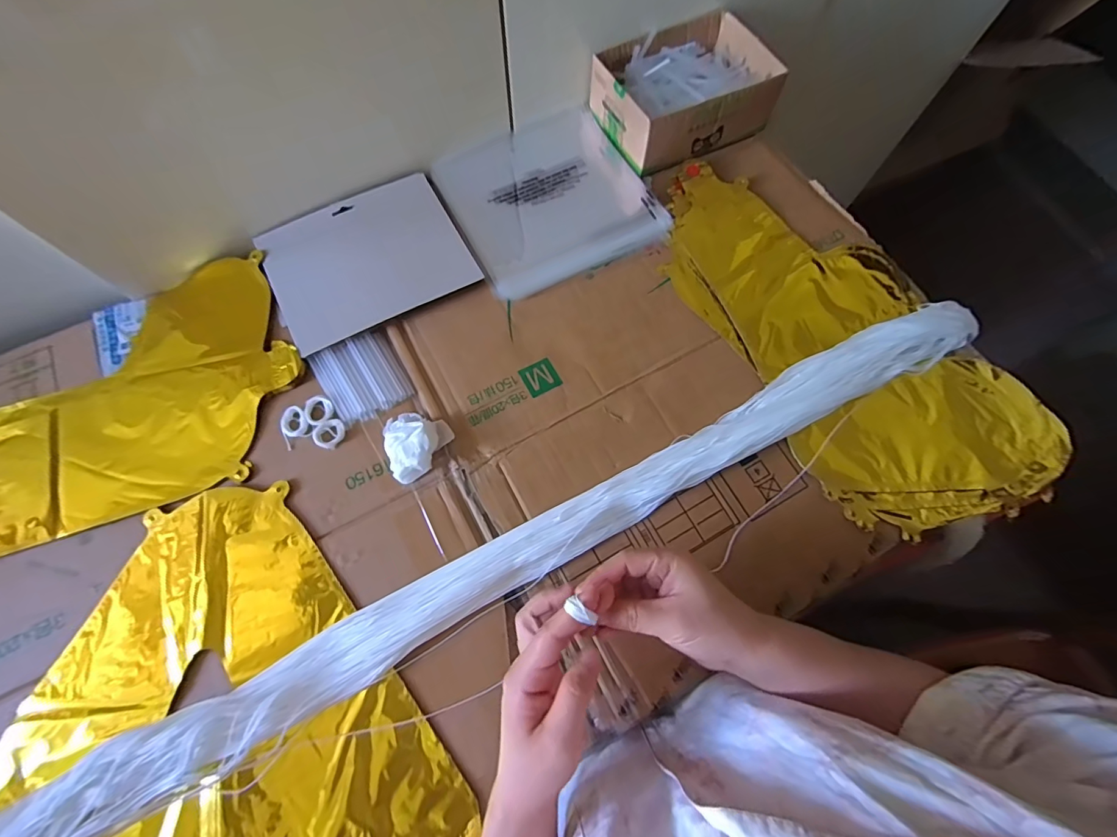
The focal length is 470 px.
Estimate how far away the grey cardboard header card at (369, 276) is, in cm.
49.3
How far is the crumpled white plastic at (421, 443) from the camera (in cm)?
42.1
